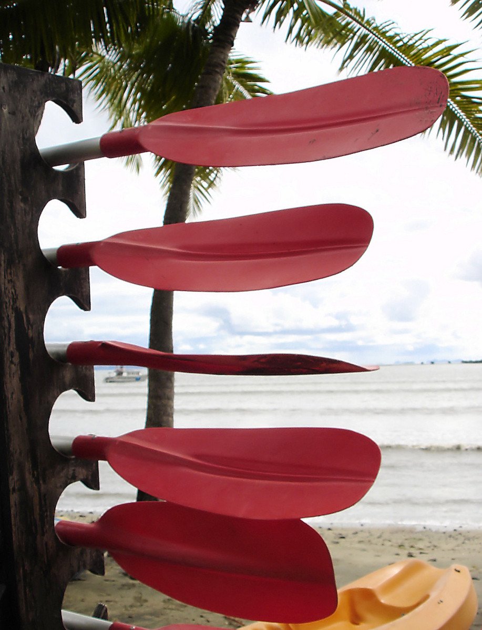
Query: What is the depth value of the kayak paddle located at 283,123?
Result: 1.37 metres
